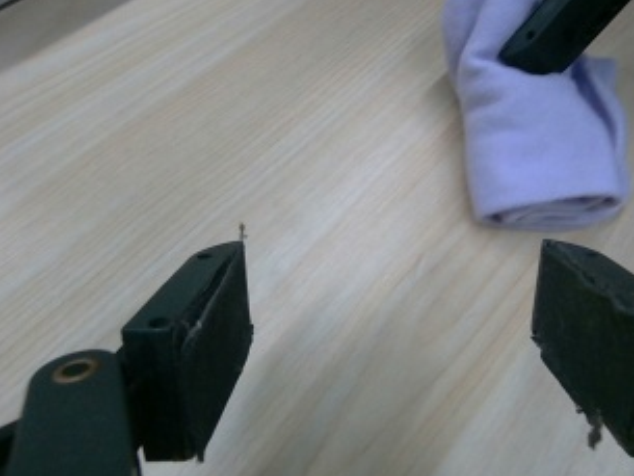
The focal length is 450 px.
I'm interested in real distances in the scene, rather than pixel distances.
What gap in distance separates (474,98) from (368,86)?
4.7 cm

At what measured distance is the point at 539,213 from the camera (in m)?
0.141

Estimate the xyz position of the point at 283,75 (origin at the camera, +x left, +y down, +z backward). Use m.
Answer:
(0.013, -0.064, -0.179)

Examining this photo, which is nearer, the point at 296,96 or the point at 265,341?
the point at 265,341

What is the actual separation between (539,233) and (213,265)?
0.369 ft

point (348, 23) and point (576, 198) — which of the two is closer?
point (576, 198)

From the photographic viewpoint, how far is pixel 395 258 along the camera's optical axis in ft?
0.465

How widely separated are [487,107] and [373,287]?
0.070 meters

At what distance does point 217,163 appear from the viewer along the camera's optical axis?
159 mm

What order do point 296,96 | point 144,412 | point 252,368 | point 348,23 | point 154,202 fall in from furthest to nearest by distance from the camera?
point 348,23
point 296,96
point 154,202
point 252,368
point 144,412

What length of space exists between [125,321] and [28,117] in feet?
0.291

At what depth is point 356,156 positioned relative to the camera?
161mm

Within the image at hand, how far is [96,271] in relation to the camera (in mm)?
140

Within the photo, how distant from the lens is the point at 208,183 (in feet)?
0.507

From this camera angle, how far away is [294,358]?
0.127 m

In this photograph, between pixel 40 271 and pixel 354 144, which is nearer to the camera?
pixel 40 271

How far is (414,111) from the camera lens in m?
0.172

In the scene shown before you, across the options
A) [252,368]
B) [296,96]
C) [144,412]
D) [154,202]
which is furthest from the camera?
[296,96]

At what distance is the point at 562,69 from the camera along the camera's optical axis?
0.462ft

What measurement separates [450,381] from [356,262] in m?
0.044

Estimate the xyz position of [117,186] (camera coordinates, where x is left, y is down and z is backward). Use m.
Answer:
(0.065, -0.017, -0.154)

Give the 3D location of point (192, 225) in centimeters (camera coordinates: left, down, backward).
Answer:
(3.9, -0.4, -14.7)

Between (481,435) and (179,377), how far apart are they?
0.087 meters
